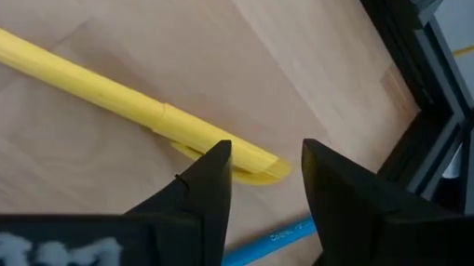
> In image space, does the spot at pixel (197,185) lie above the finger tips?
No.
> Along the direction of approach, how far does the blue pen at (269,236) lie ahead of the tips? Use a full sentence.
Along where the gripper points, the separation between its tips and the blue pen at (269,236) is 15 millimeters.
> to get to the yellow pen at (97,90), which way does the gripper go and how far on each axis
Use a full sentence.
In the end effector's own frame, reaching the yellow pen at (97,90) takes a move of 58 millimeters left, 23 millimeters up and 0 millimeters forward.
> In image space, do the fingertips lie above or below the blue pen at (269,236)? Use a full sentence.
In the photo, the fingertips are above the blue pen at (269,236).
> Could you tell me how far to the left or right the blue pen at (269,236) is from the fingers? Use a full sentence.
I need to move sideways to line up with the blue pen at (269,236), and the move is 5 millimeters right.
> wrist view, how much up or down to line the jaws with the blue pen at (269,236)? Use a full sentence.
To bring the jaws onto the blue pen at (269,236) vertically in the wrist view, the gripper should travel 56 millimeters down.
